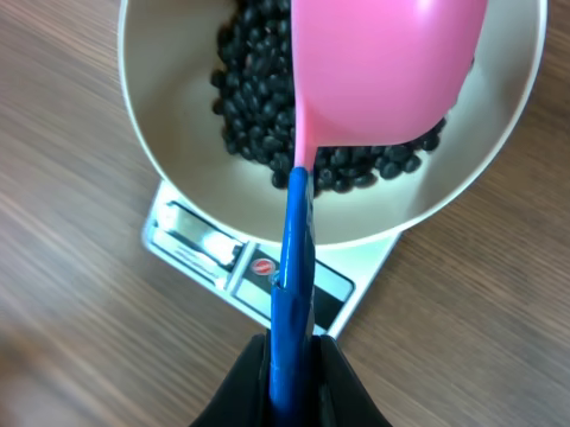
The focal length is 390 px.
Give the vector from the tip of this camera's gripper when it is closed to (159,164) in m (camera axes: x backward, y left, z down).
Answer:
(-0.077, 0.058, -0.057)

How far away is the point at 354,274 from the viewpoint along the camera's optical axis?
0.232 meters

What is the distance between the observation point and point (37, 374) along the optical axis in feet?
1.129

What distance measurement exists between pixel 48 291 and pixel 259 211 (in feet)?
0.807

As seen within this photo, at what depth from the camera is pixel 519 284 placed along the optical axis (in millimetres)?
228

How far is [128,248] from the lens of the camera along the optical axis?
0.996 feet

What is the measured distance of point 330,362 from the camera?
2.99 inches

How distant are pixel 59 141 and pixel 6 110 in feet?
0.195

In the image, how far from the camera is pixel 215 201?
0.589 ft

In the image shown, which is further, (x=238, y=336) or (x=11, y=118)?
(x=11, y=118)

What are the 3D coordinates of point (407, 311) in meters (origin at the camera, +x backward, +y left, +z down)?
(-0.248, -0.080, 0.064)

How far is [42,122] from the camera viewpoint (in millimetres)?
315

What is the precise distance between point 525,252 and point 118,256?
28.8 cm

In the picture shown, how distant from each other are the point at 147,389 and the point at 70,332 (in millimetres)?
83

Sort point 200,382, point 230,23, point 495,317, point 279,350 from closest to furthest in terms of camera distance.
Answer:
point 279,350
point 230,23
point 495,317
point 200,382

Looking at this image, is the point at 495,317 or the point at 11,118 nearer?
the point at 495,317

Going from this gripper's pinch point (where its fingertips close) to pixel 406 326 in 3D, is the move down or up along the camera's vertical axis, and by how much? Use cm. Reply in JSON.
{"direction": "down", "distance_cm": 3.9}

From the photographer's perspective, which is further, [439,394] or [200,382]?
[200,382]

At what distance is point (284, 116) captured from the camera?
0.647 ft

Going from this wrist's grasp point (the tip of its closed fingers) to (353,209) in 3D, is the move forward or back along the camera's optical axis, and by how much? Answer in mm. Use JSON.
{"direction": "forward", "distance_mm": 96}

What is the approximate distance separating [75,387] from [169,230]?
18.1cm

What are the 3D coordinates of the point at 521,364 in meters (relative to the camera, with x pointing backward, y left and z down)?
(-0.232, -0.147, 0.094)

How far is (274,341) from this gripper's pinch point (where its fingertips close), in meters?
0.024

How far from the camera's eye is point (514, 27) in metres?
0.140

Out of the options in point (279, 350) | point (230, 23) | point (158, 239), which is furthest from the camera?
point (158, 239)

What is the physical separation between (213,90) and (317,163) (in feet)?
0.238

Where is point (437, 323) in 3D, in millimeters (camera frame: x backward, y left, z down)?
(-244, -98, 71)
